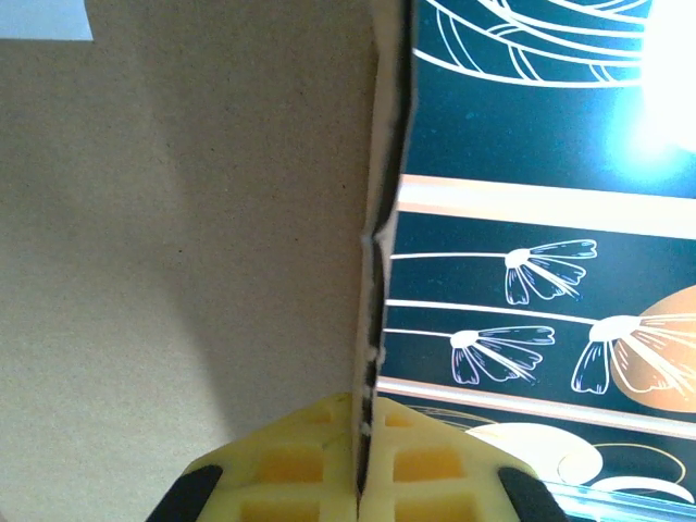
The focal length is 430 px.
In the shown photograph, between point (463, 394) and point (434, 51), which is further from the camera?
point (463, 394)

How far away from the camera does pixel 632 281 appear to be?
44.8 centimetres

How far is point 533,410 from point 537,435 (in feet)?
0.248

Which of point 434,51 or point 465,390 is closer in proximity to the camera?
point 434,51

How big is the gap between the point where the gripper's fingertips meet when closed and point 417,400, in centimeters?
62.1

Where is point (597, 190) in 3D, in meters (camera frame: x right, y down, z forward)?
(0.228, -0.066, 0.387)

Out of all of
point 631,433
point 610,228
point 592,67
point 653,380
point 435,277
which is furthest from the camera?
point 631,433

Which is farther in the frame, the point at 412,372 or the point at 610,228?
the point at 412,372

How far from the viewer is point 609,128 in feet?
1.146

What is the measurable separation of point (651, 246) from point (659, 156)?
0.101 meters

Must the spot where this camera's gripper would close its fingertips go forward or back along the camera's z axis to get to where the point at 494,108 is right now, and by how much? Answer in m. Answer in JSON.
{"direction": "forward", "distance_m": 0.261}

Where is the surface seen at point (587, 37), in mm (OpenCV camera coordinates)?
(176, -164, 309)

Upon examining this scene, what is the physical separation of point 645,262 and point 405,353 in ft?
1.002

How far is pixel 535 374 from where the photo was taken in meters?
0.580

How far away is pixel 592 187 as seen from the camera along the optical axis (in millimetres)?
386

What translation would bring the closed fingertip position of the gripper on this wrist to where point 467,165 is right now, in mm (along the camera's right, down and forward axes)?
(110, -124, 300)

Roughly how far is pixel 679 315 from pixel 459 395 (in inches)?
11.76

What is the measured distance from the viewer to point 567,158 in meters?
0.372

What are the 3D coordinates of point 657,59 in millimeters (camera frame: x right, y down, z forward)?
(227, -149, 311)

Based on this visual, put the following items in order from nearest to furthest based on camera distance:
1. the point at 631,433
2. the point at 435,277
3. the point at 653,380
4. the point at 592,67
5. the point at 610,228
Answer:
the point at 592,67 → the point at 610,228 → the point at 435,277 → the point at 653,380 → the point at 631,433

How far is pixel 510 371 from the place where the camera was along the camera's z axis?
584mm

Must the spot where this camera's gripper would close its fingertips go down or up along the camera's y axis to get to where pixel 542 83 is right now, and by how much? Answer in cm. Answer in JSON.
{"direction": "up", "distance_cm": 17.6}

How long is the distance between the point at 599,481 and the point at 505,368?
36.8 cm

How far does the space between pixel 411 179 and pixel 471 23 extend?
14.1 cm

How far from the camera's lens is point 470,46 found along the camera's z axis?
327 mm

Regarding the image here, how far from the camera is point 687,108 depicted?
1.078ft

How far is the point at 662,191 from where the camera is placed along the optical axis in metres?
0.377
